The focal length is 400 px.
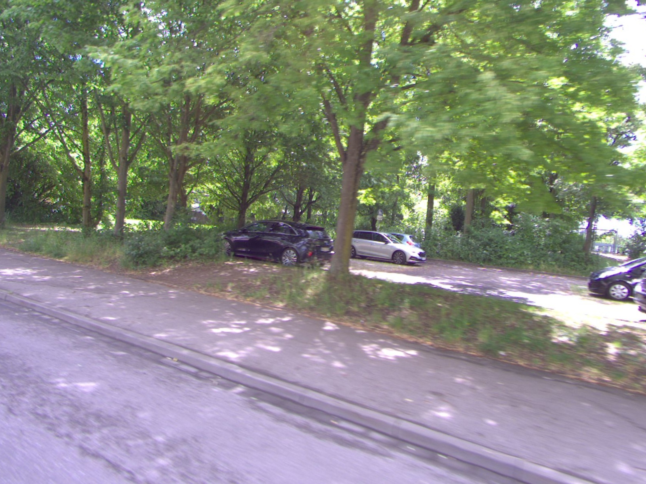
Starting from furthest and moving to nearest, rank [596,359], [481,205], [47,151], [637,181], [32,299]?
1. [481,205]
2. [47,151]
3. [32,299]
4. [596,359]
5. [637,181]

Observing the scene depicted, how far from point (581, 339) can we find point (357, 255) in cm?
1397

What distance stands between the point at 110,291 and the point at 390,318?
5508mm

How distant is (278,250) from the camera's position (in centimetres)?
1242

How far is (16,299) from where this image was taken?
6793mm

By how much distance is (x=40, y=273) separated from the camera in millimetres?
9386

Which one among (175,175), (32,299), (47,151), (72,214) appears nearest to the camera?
(32,299)

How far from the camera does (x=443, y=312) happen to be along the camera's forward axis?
287 inches

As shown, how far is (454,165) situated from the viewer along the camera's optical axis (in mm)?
4748

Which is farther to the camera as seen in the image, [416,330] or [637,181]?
[416,330]

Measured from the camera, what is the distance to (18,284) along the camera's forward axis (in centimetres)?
780

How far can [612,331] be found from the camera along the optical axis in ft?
22.6

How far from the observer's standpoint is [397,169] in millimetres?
5413

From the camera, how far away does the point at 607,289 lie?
1222 cm

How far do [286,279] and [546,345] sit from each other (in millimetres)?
5548

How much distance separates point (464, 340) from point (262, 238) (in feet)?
25.7

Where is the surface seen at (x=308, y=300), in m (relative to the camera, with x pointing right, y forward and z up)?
(-0.28, 7.80, -1.11)

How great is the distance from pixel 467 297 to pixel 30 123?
19.0 meters

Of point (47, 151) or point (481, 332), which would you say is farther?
point (47, 151)

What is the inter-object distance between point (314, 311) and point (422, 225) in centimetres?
2412

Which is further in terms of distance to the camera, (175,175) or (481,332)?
(175,175)

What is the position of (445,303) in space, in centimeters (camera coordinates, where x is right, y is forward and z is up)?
(249, 800, -120)

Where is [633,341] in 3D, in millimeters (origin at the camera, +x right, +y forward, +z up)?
(5090, 6339, -1569)
